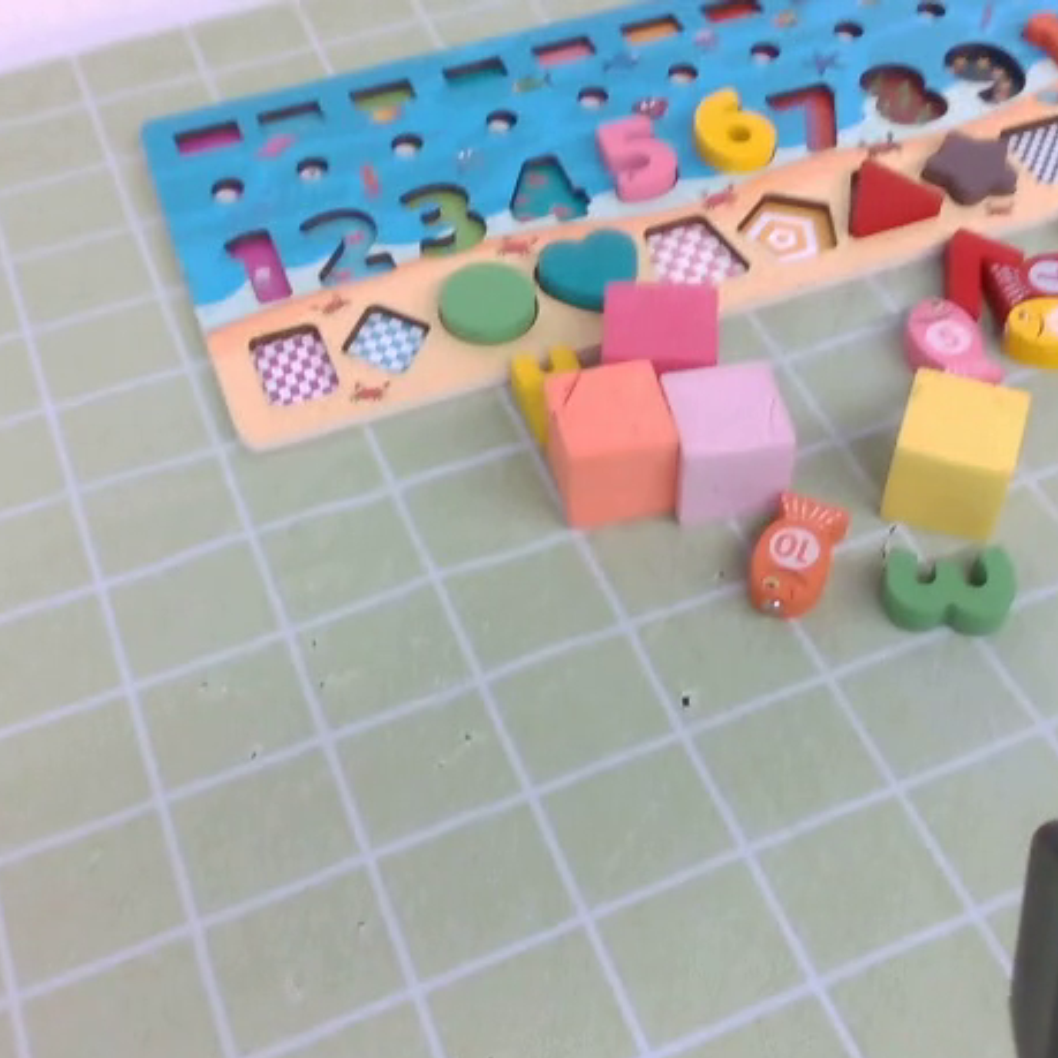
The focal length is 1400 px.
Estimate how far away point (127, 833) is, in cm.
38.4
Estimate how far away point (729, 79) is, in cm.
56.4
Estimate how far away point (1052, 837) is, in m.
0.110
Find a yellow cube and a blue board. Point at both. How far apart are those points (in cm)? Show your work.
Yellow cube: pixel (960, 436), depth ≈ 41.9 cm
Blue board: pixel (310, 185), depth ≈ 53.0 cm
Gap across the image ≈ 24.1 cm
Depth gap = 53.0 - 41.9 = 11.1 cm
Total distance = sqrt(gap across the image^2 + depth gap^2) = sqrt(24.1^2 + 11.1^2) = 26.5 cm
